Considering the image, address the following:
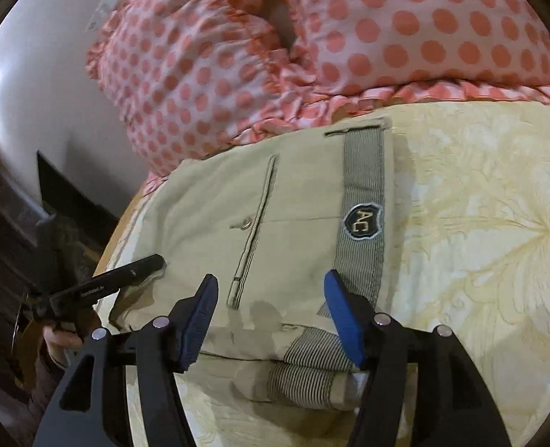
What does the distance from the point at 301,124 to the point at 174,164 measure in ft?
1.014

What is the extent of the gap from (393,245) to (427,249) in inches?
0.83

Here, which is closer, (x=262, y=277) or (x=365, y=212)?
(x=365, y=212)

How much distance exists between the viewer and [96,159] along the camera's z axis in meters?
0.737

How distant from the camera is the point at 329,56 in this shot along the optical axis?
0.688 ft

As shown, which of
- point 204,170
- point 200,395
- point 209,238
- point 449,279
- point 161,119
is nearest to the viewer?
point 449,279

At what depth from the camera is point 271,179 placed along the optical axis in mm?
192

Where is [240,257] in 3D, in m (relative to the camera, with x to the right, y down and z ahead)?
(-0.026, 0.025, 0.163)

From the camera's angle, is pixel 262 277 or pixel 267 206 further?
pixel 267 206

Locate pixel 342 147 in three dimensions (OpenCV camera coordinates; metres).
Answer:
(0.050, -0.056, 0.155)

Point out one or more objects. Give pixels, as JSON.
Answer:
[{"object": "bed", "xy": [483, 238]}]

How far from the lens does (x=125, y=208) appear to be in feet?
3.404

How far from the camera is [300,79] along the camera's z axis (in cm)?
27.3

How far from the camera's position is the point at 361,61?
18.9 cm

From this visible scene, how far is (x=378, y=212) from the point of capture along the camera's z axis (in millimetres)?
114

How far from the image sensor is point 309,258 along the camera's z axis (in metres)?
0.131

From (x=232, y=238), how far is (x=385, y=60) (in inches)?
9.61

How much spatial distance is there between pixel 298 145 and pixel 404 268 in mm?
133
